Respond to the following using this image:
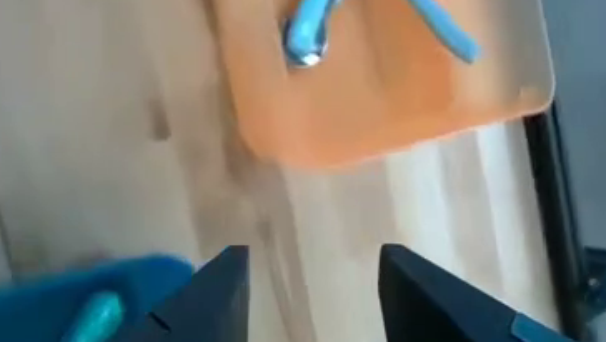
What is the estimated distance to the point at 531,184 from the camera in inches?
16.57

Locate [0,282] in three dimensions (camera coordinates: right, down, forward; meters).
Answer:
(-0.131, 0.048, 0.227)

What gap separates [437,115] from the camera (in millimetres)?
358

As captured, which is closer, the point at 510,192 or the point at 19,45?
the point at 19,45

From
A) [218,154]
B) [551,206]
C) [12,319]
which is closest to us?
[12,319]

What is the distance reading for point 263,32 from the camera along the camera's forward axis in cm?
25.7

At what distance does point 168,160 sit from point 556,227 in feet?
0.995

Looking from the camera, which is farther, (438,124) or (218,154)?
(438,124)

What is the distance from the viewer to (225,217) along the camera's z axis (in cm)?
28.6

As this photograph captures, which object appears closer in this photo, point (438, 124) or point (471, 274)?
point (438, 124)

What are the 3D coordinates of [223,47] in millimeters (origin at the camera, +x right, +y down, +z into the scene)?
(-42, -65, 287)

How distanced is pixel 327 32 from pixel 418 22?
0.081 meters

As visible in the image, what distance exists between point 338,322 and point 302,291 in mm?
33

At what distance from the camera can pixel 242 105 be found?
285 mm

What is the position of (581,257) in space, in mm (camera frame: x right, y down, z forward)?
(216, 68, 429)

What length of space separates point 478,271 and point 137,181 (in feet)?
0.815

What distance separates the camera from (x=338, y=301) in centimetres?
32.2

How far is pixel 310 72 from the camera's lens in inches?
12.49

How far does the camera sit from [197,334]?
2.67 inches

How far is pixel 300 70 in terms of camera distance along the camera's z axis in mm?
313

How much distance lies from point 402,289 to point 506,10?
305 millimetres

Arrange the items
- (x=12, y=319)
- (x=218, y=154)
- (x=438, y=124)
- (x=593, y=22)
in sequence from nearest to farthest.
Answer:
(x=12, y=319) → (x=218, y=154) → (x=438, y=124) → (x=593, y=22)
